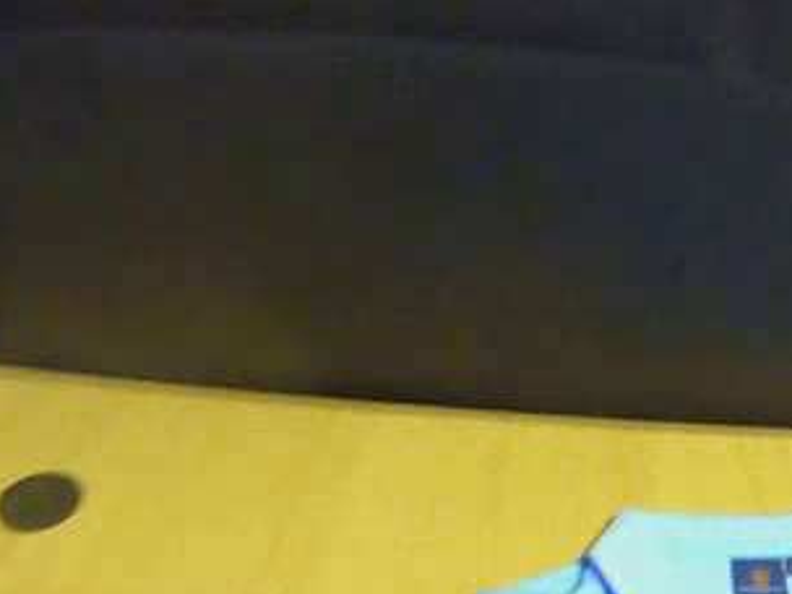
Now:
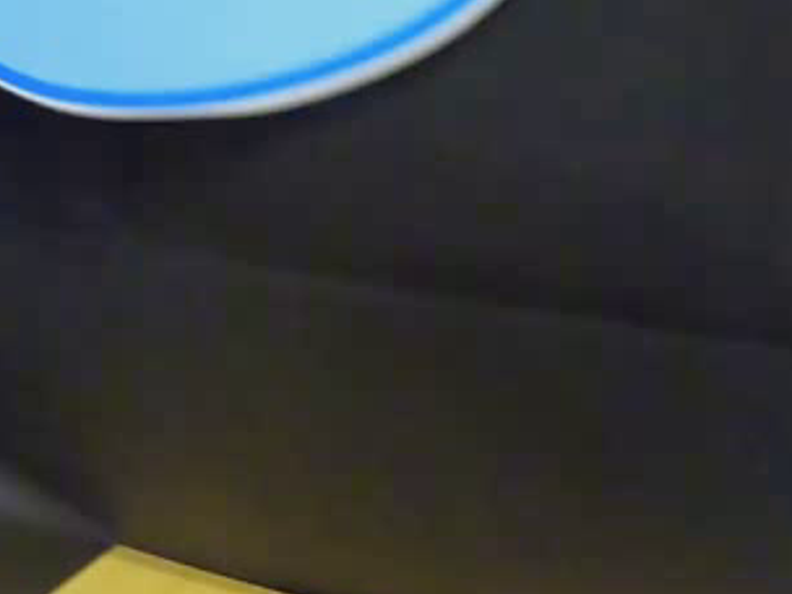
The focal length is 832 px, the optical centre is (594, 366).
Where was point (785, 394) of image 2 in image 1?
[564, 110]
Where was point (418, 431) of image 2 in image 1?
[244, 179]
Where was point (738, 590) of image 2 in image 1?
[547, 314]
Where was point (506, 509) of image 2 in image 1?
[328, 249]
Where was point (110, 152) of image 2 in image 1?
out of view
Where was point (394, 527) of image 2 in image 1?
[230, 285]
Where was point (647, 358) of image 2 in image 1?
[439, 84]
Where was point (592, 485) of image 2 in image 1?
[402, 215]
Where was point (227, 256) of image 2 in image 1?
[74, 38]
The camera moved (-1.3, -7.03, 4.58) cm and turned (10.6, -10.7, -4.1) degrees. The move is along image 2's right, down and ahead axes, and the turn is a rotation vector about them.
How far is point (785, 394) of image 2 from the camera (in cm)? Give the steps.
Match in image 1: (564, 110)
Lens distortion: too large to triangulate
Depth by eye: about 30.9 cm
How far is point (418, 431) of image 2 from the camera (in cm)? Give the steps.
Match in image 1: (244, 179)
Lens distortion: too large to triangulate
Depth by eye: about 35.1 cm
